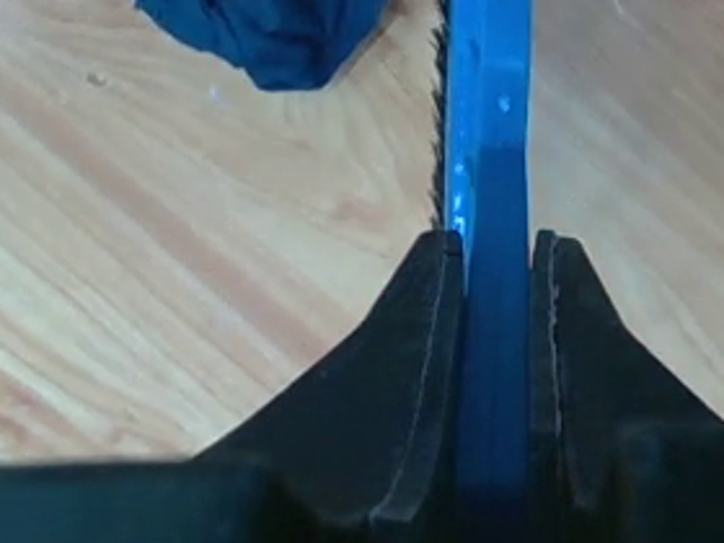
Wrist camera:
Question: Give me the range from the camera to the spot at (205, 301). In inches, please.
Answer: approx. 11.5 inches

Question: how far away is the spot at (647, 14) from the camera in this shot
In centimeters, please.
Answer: approx. 26.7 centimeters

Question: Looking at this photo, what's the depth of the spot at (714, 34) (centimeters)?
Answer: approx. 26.9 centimeters

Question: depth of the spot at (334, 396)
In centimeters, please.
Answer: approx. 9.3 centimeters

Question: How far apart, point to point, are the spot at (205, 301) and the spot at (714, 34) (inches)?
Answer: approx. 5.8 inches

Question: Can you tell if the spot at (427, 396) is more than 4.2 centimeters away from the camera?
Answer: yes

